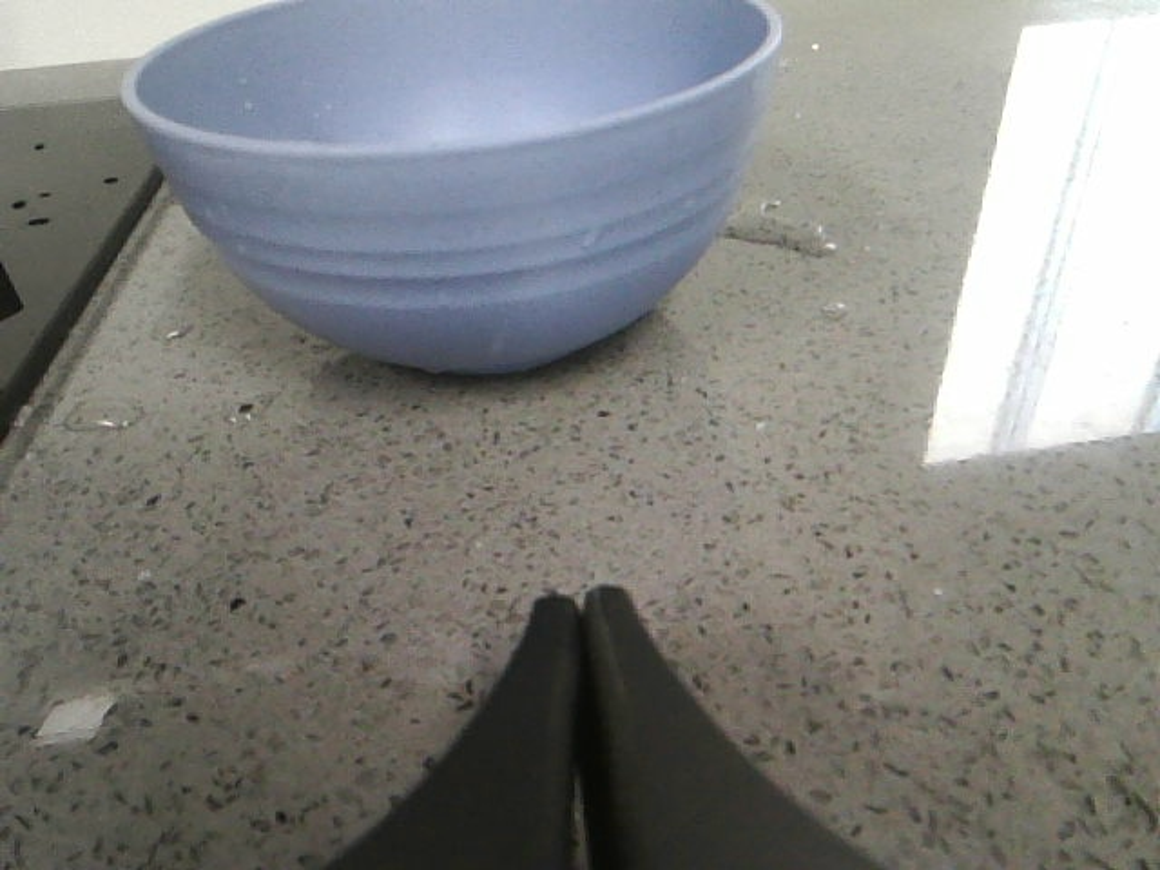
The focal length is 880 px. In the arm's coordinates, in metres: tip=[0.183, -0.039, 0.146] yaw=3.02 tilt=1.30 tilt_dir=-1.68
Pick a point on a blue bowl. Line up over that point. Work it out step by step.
Blue bowl: pixel (454, 164)
Spot straight below the gripper: (608, 791)
Error right in the image ≈ -0.018 m
Error up in the image ≈ 0.073 m
Image right, in the arm's axes = (cos(yaw), sin(yaw)) = (cos(3.02), sin(3.02)) = (-0.993, 0.121)
Image up, in the arm's axes = (-sin(yaw), cos(yaw)) = (-0.121, -0.993)
Move = error right * image right + error up * image up = -0.018 * (-0.993, 0.121) + 0.073 * (-0.121, -0.993) = (0.009, -0.075) m
New position = tip + move = (0.183, -0.039) + (0.009, -0.075) = (0.192, -0.114) m
Length of the move = sqrt(0.009^2 + (-0.075)^2) = 0.076 m
Lined up before the move (within 0.02 m)? 0.076 >= 0.02, so no
